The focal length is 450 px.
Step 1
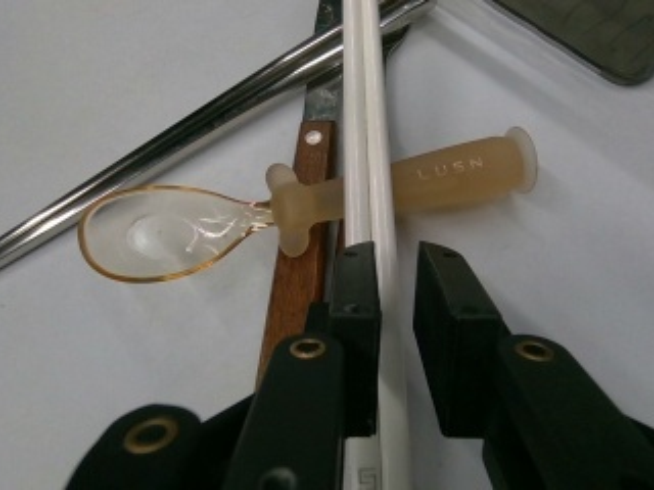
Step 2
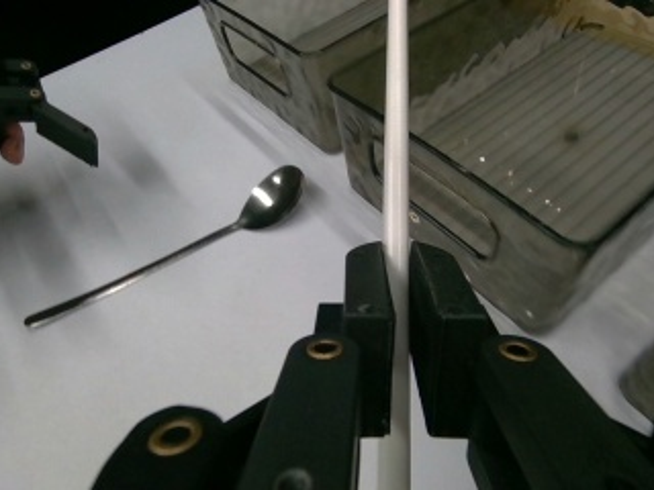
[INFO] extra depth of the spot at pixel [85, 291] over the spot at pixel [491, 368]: 9 inches
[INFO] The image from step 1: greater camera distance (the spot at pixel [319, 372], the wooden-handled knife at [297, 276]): the wooden-handled knife at [297, 276]
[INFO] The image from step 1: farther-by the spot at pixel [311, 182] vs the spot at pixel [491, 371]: 3 inches
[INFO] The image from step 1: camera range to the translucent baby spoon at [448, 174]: 5 inches
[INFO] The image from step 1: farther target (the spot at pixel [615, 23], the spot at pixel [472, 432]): the spot at pixel [615, 23]
